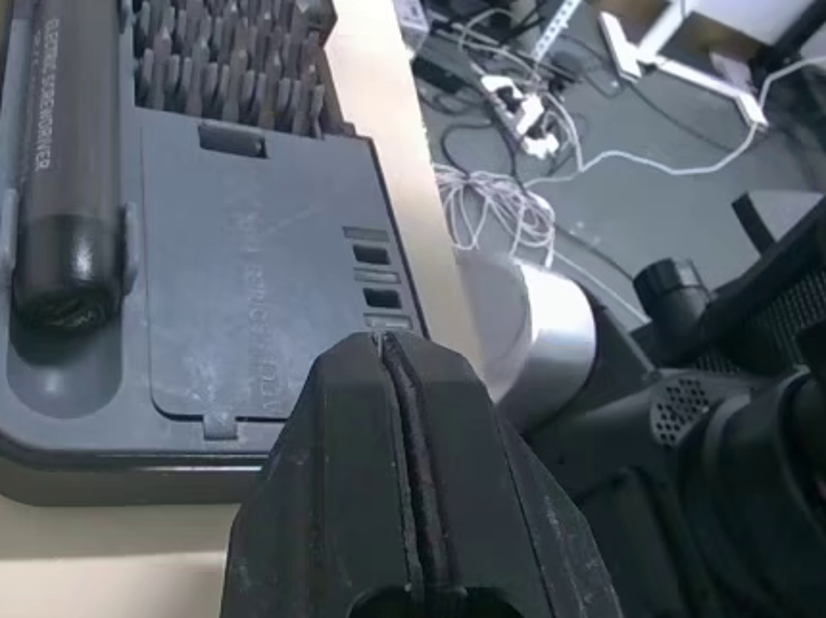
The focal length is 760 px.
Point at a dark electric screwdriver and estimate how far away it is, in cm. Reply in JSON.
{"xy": [68, 252], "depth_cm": 11.5}
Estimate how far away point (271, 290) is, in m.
0.138
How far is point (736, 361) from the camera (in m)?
0.429
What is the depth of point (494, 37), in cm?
151.1
